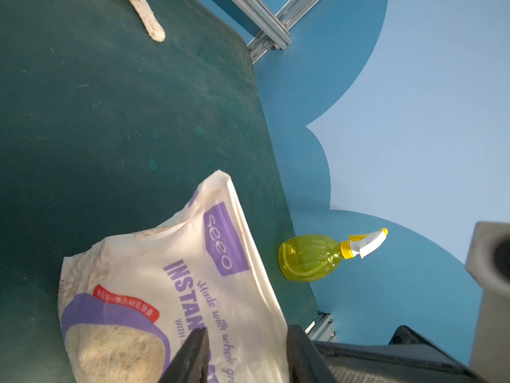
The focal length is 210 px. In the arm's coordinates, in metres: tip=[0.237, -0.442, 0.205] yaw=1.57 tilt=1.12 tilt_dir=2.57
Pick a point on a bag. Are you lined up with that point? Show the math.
Bag: pixel (174, 278)
Going straight down, the gripper lands at: (204, 322)
Error right in the picture: about -0.012 m
Error up in the picture: about 0.021 m
Picture right, in the arm's axes = (cos(yaw), sin(yaw)) = (cos(1.57), sin(1.57)) = (0.001, 1.000)
Picture up, in the arm's axes = (-sin(yaw), cos(yaw)) = (-1.000, 0.001)
Move = error right * picture right + error up * picture up = -0.012 * (0.001, 1.000) + 0.021 * (-1.000, 0.001) = (-0.021, -0.012) m
Target = tip + move = (0.237, -0.442) + (-0.021, -0.012) = (0.216, -0.454) m
Length of the move = sqrt((-0.021)^2 + (-0.012)^2) = 0.024 m
Lined up (within 0.02 m)? 0.024 >= 0.02, so no
